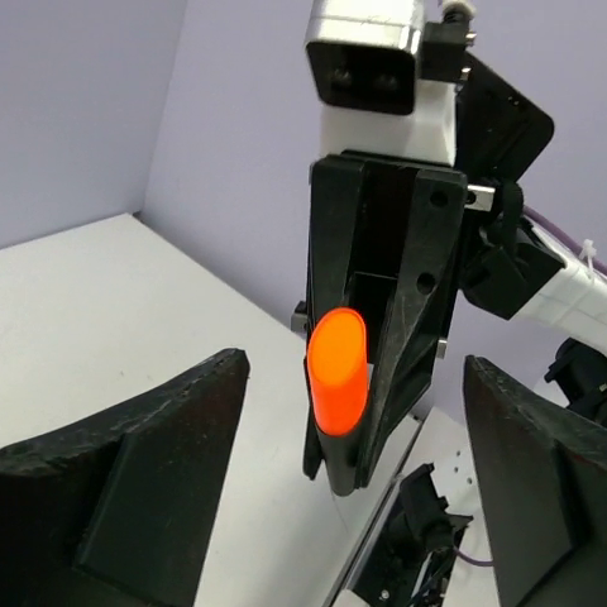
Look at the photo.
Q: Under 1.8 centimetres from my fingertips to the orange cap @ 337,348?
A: yes
